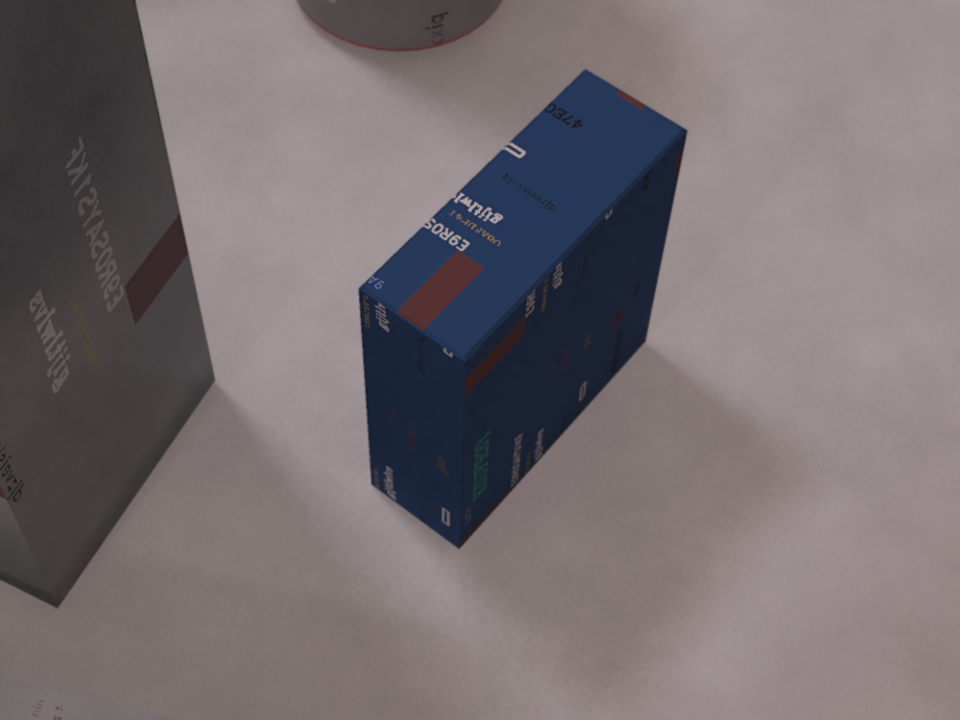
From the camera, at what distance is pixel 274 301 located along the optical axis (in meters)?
0.436

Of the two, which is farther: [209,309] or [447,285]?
[209,309]

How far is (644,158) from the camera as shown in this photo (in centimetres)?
35.5

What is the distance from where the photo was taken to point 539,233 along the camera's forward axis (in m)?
0.343

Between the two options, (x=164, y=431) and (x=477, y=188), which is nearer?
(x=477, y=188)

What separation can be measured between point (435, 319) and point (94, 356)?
76 mm

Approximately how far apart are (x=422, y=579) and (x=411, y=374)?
68mm

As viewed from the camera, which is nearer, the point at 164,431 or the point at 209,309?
the point at 164,431

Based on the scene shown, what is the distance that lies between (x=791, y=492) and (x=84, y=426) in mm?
170

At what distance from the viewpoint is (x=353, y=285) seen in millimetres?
439

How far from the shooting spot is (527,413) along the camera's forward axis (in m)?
0.381

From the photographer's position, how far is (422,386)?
348mm

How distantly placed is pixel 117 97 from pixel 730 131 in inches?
8.22

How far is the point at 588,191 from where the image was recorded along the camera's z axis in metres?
0.350

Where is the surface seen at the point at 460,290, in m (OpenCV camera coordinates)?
(-0.004, -0.014, 0.335)

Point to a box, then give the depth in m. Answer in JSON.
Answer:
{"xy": [516, 304], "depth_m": 0.334}

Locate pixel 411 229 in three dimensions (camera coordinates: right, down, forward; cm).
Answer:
(-1.9, -3.5, 45.0)

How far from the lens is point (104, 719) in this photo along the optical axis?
1.151ft
